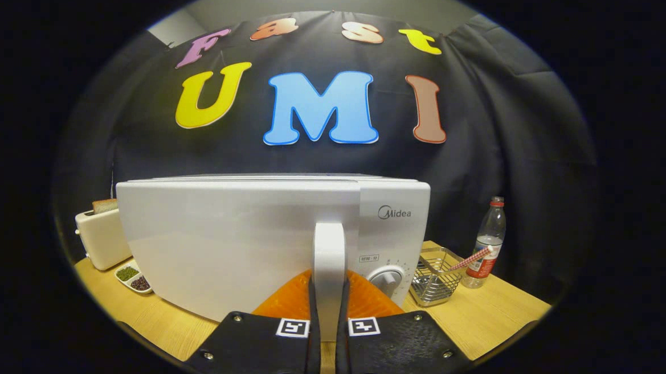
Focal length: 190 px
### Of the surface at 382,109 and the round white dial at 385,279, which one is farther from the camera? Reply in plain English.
Measured from the camera, the farther of the round white dial at 385,279 and the surface at 382,109 is the surface at 382,109.

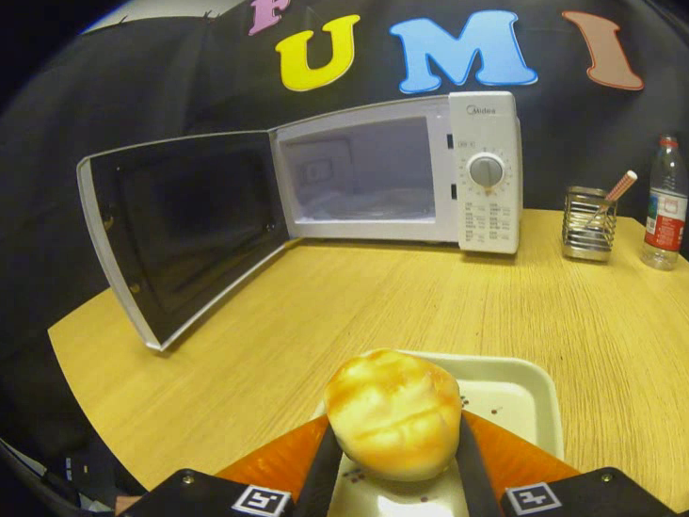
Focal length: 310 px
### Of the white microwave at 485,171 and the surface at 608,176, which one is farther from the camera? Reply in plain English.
Measured from the camera, the farther of the surface at 608,176 and the white microwave at 485,171 is the surface at 608,176.

